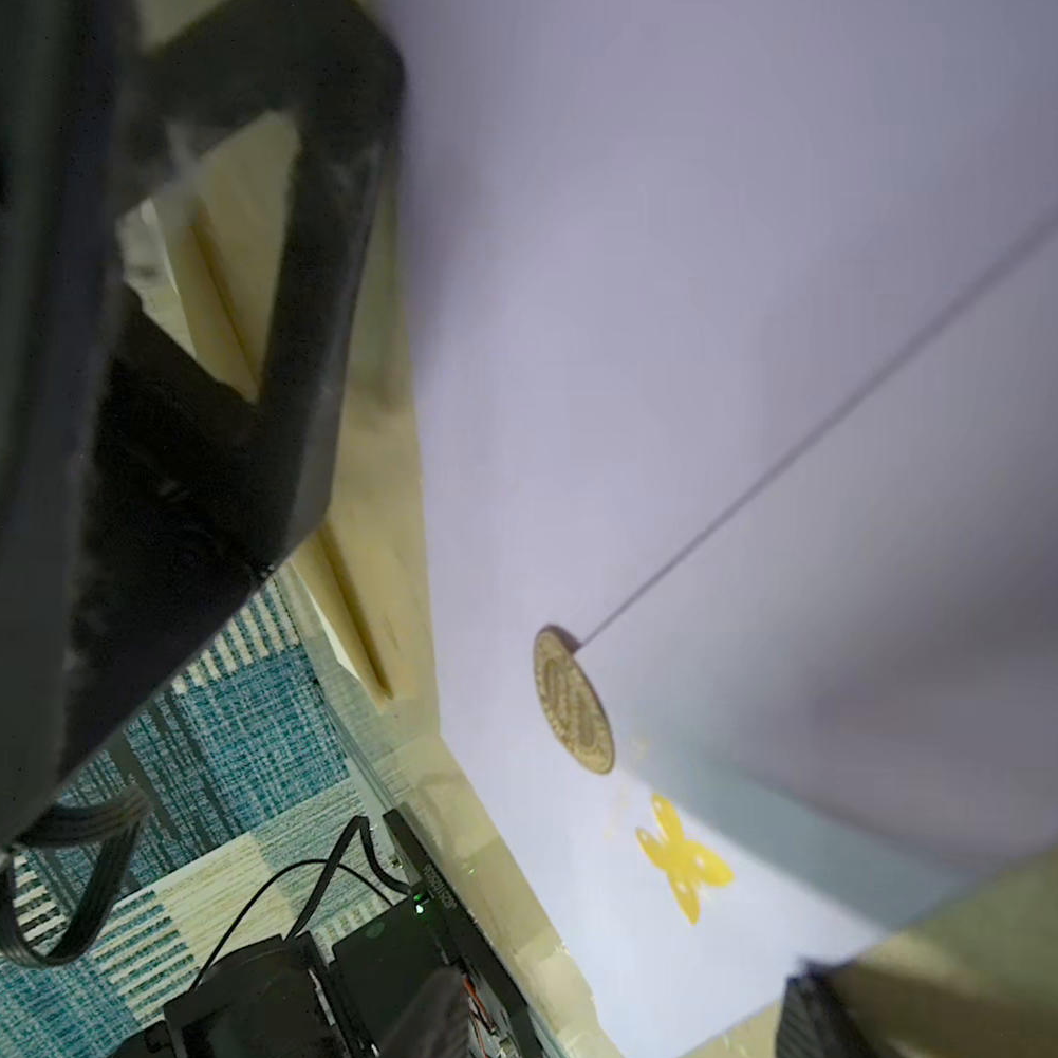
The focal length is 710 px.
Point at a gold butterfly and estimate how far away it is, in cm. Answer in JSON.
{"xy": [689, 864], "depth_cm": 11.4}
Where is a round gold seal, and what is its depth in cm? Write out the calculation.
Location: (570, 700)
Endpoints: (538, 633), (600, 773)
Size in pixels = √((600 - 538)² + (773 - 633)²) = 153 px
True size ≈ 2.6 cm
Depth = focal length · true size / size in pixels = 710 · 2.6 / 153 = 12.1 cm
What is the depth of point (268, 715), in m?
0.656
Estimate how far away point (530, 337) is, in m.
0.085
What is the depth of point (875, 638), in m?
0.062
